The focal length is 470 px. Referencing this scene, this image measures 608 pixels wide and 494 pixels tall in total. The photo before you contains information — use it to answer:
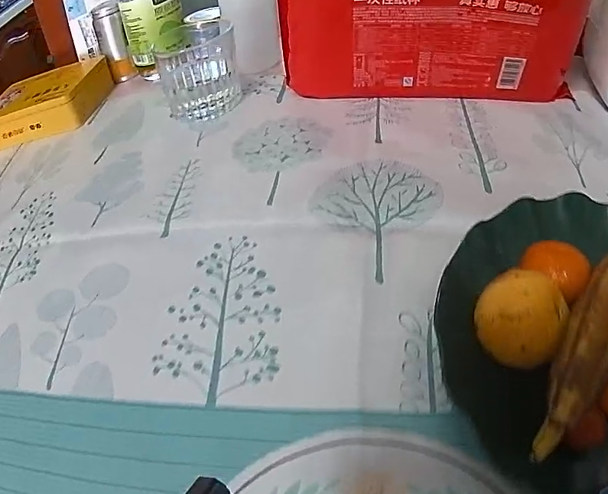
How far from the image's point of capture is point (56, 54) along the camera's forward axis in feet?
2.039

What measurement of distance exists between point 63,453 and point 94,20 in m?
0.514

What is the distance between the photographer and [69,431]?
0.855 ft

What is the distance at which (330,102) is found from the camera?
1.509 ft

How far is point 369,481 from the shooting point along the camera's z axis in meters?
0.218

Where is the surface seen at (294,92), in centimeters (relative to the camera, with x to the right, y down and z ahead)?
(-1.6, -16.4, 48.2)

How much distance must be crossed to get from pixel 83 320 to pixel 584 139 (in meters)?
0.463

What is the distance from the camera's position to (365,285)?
0.991 ft

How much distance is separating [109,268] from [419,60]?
32.2 cm

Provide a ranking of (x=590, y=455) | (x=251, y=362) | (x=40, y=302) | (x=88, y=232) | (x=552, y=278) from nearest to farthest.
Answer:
(x=590, y=455) → (x=552, y=278) → (x=251, y=362) → (x=40, y=302) → (x=88, y=232)

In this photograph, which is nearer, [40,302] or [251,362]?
[251,362]

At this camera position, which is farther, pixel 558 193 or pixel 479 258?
pixel 558 193

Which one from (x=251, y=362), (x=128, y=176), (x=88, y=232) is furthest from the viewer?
(x=128, y=176)

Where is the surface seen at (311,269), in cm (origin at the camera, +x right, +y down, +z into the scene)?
(0.5, 1.5, 31.7)

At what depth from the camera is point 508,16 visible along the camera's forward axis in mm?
360

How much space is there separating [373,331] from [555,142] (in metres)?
0.270

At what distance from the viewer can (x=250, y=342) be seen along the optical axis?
0.284 meters

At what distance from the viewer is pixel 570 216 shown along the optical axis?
0.980ft

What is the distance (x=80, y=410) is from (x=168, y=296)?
0.098 metres

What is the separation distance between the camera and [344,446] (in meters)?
0.233

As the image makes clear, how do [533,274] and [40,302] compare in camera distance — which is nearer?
[533,274]

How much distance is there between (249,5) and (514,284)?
414 millimetres

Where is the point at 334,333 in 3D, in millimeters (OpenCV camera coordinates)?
(18, 52, 281)
